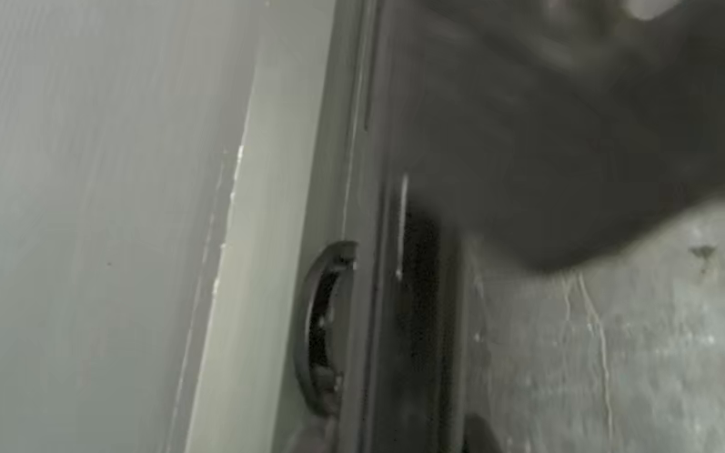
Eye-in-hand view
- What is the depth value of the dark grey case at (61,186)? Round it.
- 6 inches
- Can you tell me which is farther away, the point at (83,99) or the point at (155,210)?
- the point at (83,99)
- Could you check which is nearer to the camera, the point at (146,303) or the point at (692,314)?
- the point at (146,303)
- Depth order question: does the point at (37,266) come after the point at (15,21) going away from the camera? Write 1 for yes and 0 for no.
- 0
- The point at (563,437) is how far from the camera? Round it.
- 7 inches
